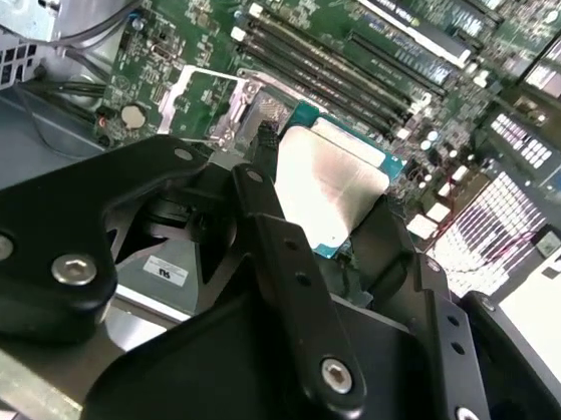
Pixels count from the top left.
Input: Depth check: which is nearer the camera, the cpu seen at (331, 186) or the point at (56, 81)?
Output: the cpu seen at (331, 186)
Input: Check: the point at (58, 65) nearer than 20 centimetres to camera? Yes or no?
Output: no
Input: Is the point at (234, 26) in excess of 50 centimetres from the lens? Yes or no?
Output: no
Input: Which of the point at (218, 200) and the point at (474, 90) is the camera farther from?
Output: the point at (474, 90)
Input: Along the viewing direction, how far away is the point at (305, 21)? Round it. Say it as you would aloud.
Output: thirty centimetres
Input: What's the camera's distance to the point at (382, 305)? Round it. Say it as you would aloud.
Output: twelve centimetres
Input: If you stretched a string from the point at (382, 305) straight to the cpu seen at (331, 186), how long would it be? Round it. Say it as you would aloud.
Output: five centimetres
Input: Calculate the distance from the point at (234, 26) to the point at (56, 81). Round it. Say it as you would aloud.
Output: eighteen centimetres
